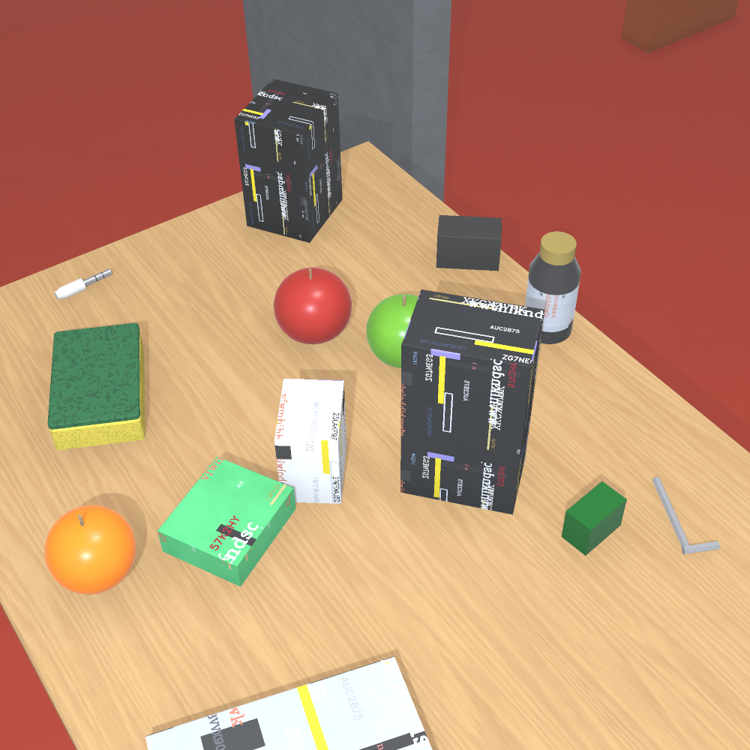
Prompt: Guess how far the box @ (290, 159) is from the lens. Measure in cm.
Response: The depth is 103.3 cm.

Prompt: how far is the box @ (290, 159) from the sponge @ (97, 387) in real life
Measure in cm.
Response: Straight line: 28.6 cm.

Prompt: What distance separates the sponge @ (97, 387) from the camera, in cm?
Response: It's about 91.6 cm away.

